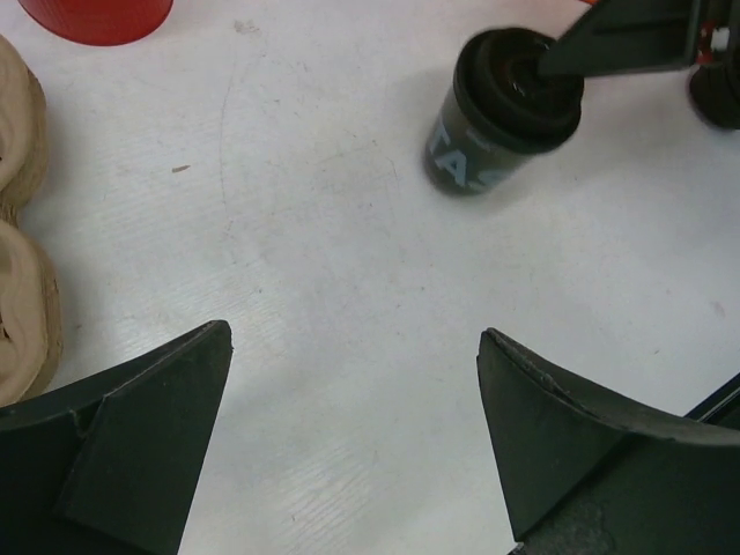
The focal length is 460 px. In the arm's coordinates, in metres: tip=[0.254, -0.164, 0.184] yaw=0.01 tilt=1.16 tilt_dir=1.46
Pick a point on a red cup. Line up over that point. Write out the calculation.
Red cup: pixel (88, 22)
Spot straight below the gripper: (297, 368)
Error right in the image ≈ -0.155 m
Error up in the image ≈ 0.222 m
Image right, in the arm's axes = (cos(yaw), sin(yaw)) = (cos(0.01), sin(0.01)) = (1.000, 0.010)
Image up, in the arm's axes = (-sin(yaw), cos(yaw)) = (-0.010, 1.000)
Move = error right × image right + error up × image up = -0.155 × (1.000, 0.010) + 0.222 × (-0.010, 1.000) = (-0.157, 0.220) m
Target = tip + move = (0.254, -0.164) + (-0.157, 0.220) = (0.097, 0.056) m
Length of the move = √((-0.157)² + 0.220²) = 0.270 m
Lined up already (within 0.02 m)? 0.270 ≥ 0.02, so no
